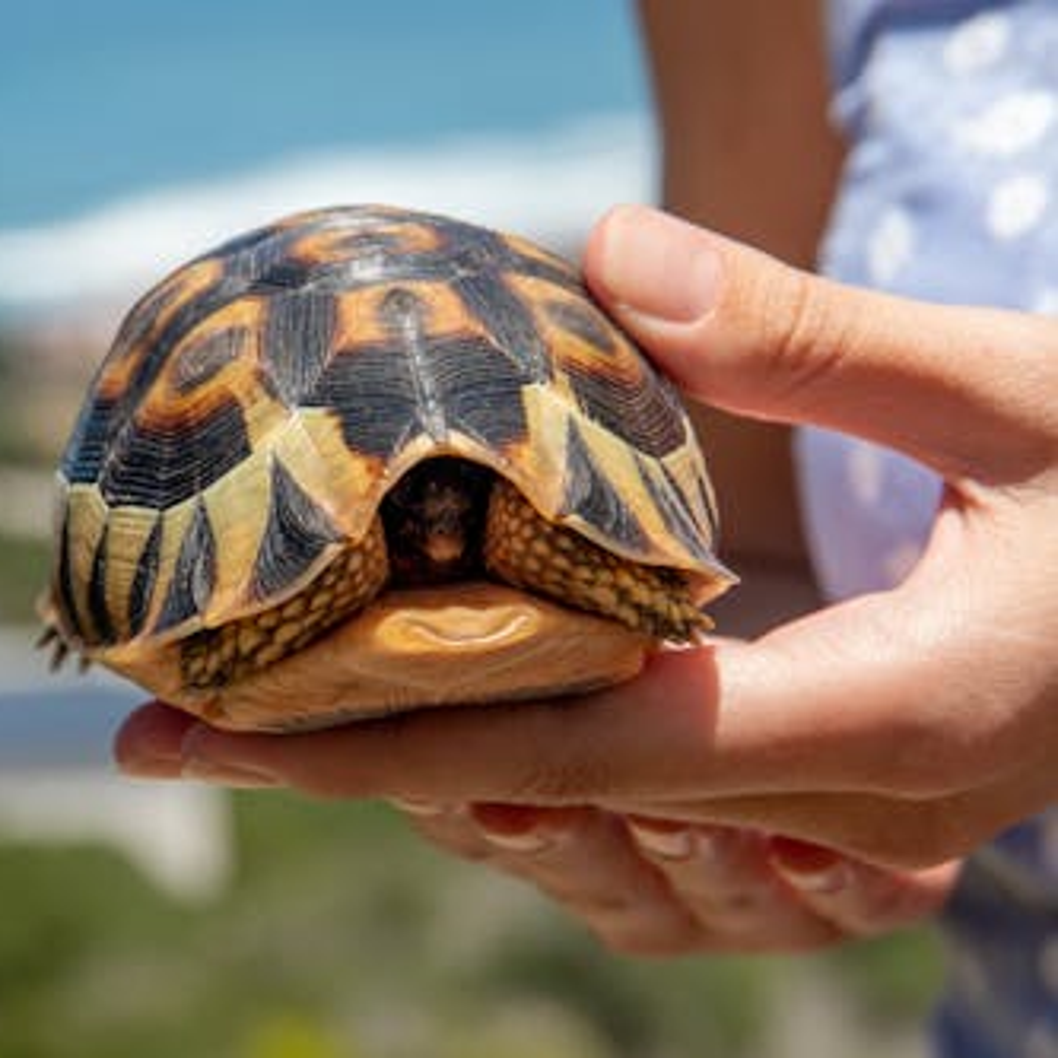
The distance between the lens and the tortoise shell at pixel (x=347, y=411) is 42.1 cm.
